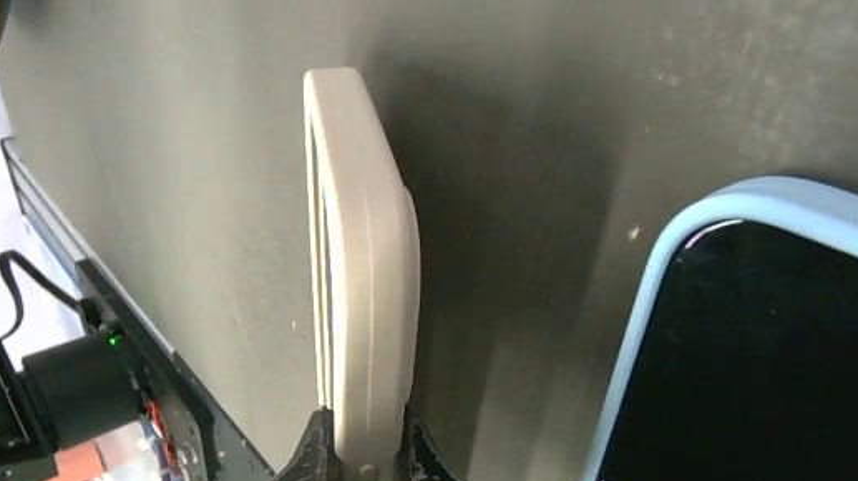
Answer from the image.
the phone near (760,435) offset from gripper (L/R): 6 cm to the right
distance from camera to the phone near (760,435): 9 cm
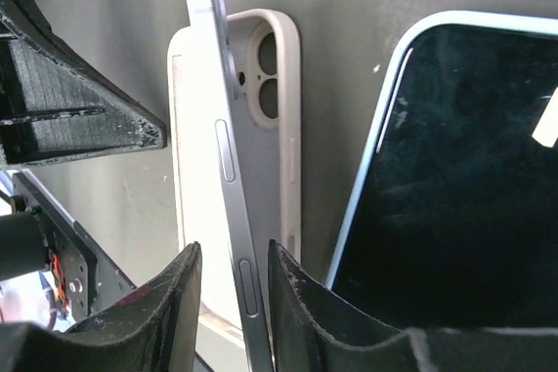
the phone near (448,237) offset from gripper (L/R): 6 cm to the right
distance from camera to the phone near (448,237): 11 cm
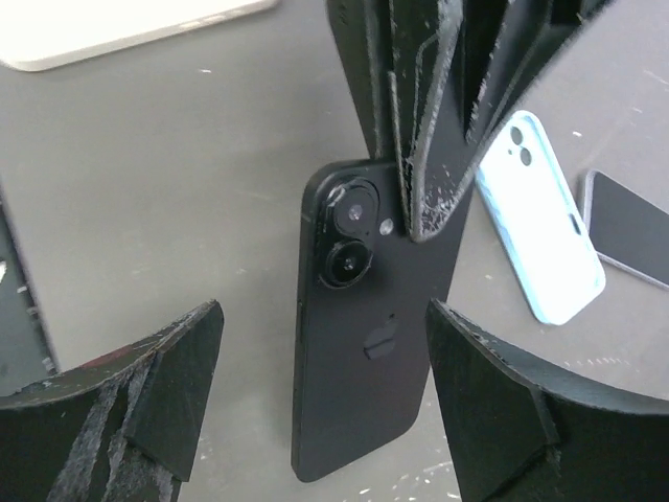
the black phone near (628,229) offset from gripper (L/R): 26 cm to the right
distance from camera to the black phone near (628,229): 35 cm
